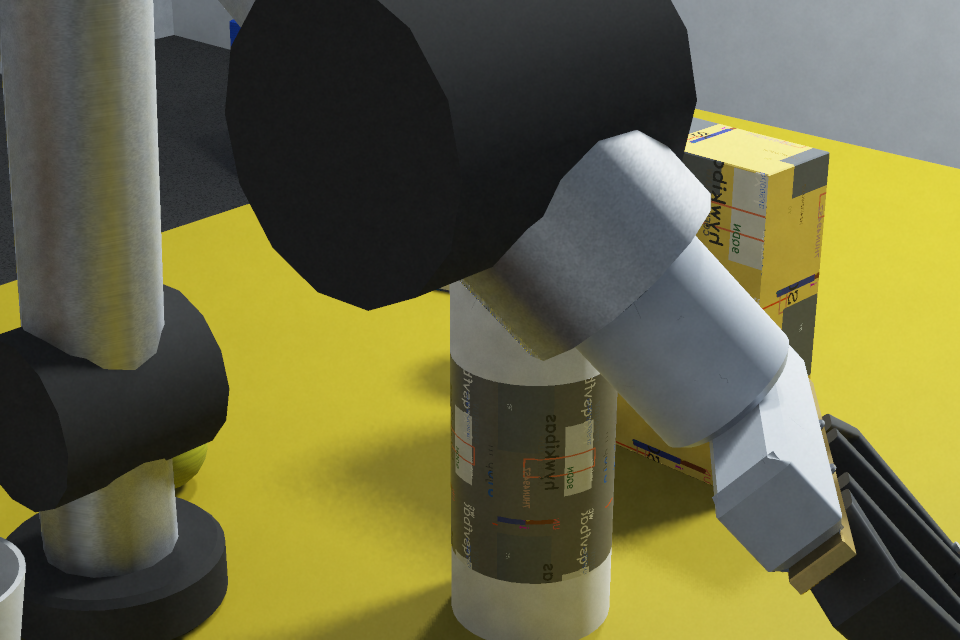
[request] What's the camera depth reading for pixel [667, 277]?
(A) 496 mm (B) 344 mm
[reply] (A)
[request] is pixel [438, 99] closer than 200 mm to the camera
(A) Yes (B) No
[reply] (B)
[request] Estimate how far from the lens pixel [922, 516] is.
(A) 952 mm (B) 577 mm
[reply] (B)
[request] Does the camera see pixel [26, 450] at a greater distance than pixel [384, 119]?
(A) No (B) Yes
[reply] (B)
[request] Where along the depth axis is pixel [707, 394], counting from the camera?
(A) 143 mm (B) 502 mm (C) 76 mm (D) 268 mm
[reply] (B)
